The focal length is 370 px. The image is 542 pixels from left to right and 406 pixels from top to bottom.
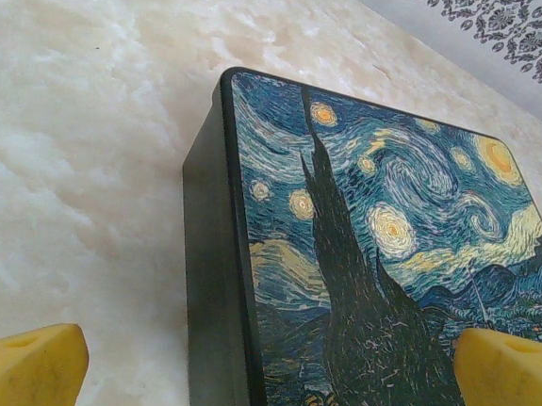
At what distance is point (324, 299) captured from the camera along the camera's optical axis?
0.509 feet

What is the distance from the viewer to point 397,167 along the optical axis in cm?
21.6

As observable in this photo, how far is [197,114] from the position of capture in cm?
27.9

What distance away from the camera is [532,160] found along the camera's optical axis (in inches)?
19.83

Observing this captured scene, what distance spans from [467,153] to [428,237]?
0.09 meters

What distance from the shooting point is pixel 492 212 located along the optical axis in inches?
9.50

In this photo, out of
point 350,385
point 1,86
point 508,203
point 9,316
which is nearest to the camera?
point 350,385

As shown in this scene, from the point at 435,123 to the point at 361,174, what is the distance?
97 mm

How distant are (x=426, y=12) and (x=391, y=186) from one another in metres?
0.40

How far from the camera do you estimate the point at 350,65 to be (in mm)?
403

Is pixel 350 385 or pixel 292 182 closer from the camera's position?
pixel 350 385

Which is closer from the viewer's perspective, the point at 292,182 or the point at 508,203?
the point at 292,182

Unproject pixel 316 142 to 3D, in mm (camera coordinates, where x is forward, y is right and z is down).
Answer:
(195, 24, -31)

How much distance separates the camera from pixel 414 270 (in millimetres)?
186

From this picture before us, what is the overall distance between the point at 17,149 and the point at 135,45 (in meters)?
0.12

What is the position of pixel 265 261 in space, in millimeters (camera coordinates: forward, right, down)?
(150, -2, 24)

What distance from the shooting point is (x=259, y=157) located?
0.568 ft

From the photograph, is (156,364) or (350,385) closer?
(350,385)

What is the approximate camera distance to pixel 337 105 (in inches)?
8.54

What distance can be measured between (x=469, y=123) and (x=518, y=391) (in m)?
0.47

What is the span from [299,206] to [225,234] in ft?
0.12

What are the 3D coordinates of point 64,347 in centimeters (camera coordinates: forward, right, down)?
(8.4, -4.8, 3.3)

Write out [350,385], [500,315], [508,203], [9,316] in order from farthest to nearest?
1. [508,203]
2. [500,315]
3. [9,316]
4. [350,385]
